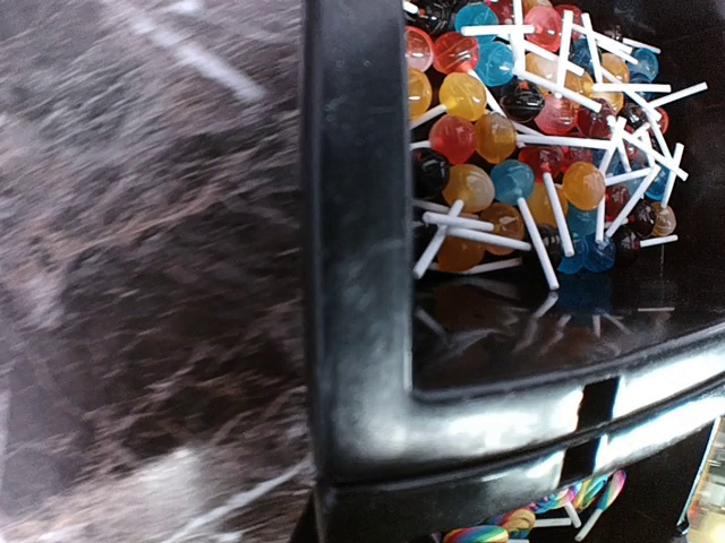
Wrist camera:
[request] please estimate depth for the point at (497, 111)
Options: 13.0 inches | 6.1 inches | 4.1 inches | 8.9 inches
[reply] 4.1 inches
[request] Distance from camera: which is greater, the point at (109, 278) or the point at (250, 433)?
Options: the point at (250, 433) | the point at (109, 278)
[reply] the point at (250, 433)
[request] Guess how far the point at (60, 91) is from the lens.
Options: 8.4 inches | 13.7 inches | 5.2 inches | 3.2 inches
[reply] 3.2 inches
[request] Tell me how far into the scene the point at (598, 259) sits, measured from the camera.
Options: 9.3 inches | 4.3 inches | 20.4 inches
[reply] 4.3 inches
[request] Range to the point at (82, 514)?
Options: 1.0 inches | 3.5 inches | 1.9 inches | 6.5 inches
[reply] 3.5 inches
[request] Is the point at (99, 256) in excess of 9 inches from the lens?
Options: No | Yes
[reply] No
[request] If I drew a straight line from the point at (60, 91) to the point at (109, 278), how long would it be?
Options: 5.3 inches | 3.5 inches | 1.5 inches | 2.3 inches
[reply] 2.3 inches
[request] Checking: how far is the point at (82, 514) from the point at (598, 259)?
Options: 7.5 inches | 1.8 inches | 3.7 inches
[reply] 7.5 inches
